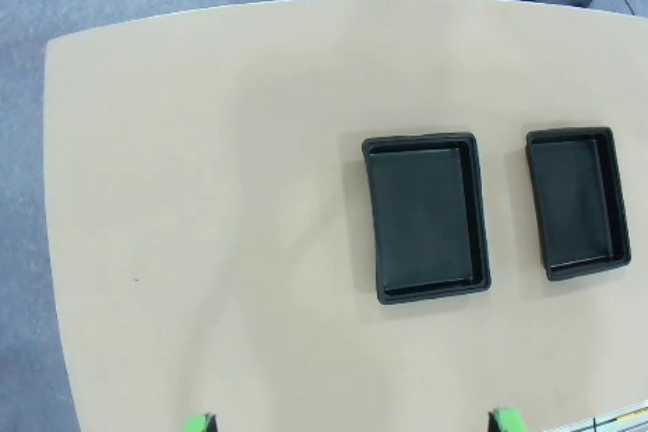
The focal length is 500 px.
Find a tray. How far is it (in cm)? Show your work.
Pixel: (423, 176)
Edges: (419, 135), (434, 297)
Span in pixels = √((434 - 419)² + (297 - 135)²) = 163 px
Physical span ≈ 18.9 cm
Depth = focal length · physical span / span in pixels = 500 · 18.9 / 163 = 58.0 cm
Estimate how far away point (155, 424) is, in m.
0.57
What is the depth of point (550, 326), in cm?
63.6
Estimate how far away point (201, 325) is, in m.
0.57
